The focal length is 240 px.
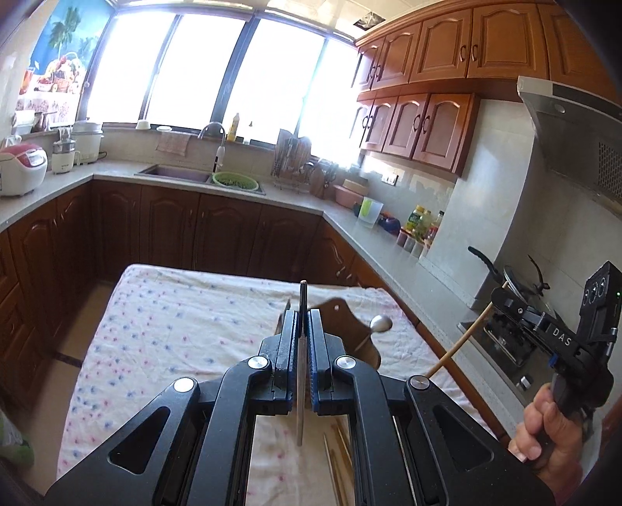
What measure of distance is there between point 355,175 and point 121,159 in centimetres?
196.2

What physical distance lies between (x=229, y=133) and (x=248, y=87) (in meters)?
0.474

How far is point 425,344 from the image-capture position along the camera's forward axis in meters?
0.574

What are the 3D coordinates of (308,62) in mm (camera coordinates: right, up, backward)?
(82, 1644, -1556)

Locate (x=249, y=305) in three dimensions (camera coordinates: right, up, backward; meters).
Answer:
(-0.115, -0.114, -0.537)

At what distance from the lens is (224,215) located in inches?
50.45

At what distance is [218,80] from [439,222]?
1.895 m

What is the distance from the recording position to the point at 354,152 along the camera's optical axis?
6.566 ft

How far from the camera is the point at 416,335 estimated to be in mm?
603

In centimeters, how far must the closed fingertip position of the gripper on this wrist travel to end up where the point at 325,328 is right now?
21.7

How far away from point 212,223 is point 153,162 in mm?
806

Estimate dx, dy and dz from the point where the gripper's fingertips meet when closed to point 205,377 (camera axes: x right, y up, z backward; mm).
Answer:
(-151, -162, -201)

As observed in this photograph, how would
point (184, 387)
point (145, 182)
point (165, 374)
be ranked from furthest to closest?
point (145, 182) > point (165, 374) > point (184, 387)

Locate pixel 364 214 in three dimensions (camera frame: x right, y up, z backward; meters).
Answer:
(0.379, 0.237, -1.344)

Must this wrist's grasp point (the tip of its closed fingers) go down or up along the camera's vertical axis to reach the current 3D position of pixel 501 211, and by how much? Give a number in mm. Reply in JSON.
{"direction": "up", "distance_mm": 199}

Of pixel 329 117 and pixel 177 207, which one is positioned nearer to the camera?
pixel 177 207

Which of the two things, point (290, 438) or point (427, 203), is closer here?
point (290, 438)

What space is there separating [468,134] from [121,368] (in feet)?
4.414

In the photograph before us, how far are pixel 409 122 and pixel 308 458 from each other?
58.28 inches

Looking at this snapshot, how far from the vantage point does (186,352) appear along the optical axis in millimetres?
363

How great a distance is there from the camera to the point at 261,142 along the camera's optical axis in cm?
174.6

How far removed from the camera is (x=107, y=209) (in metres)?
1.046

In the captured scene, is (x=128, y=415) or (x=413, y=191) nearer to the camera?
(x=128, y=415)

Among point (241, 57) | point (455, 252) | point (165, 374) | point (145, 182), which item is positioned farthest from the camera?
point (241, 57)

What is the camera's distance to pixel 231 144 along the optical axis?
1572 mm

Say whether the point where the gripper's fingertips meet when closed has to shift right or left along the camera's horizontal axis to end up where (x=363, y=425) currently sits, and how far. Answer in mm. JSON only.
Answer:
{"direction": "right", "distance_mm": 17}

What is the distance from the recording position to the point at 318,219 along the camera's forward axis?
1.430 meters
